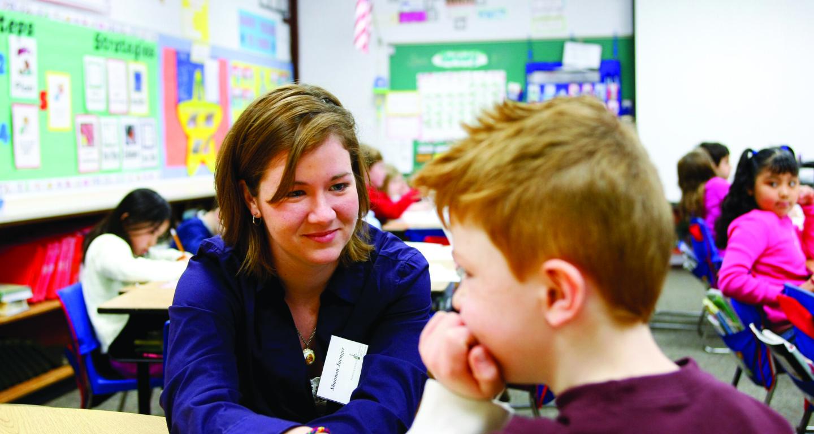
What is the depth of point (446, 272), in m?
2.740
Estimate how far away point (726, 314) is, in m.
2.652
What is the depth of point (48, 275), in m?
3.592
